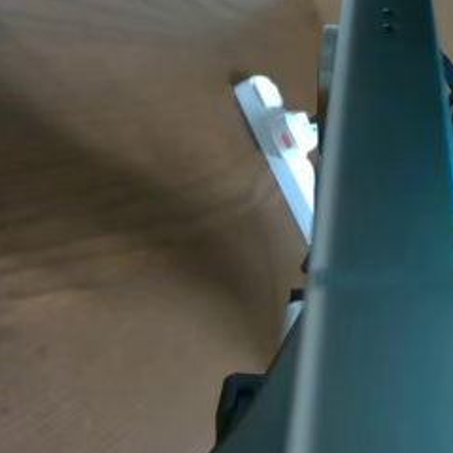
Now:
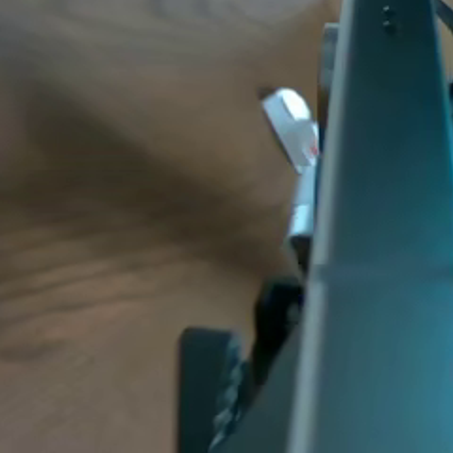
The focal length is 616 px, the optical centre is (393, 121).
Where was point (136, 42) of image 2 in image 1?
[105, 20]
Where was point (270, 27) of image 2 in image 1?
[246, 10]
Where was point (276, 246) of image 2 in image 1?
[238, 239]
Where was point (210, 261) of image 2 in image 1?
[172, 248]
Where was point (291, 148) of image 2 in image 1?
[262, 136]
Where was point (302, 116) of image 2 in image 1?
[275, 104]
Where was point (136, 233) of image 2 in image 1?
[96, 217]
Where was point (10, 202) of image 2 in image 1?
out of view
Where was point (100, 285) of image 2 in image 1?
[55, 271]
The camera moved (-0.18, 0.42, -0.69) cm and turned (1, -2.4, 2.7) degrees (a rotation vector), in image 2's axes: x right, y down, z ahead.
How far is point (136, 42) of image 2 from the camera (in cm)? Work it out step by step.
Match in image 1: (105, 20)
Lens distortion: small
Without the rotation = (105, 20) rotated by (-1, 2.4, -2.7) degrees = (132, 46)
Disparity in x = 132 - 136 = -4 px, too small to triangulate
Depth ≈ 57.8 cm
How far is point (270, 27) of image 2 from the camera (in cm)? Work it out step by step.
Match in image 1: (246, 10)
Lens distortion: small
Without the rotation = (246, 10) rotated by (-1, 2.4, -2.7) degrees = (269, 28)
Disparity in x = 269 - 270 = -1 px, too small to triangulate
Depth ≈ 87.4 cm
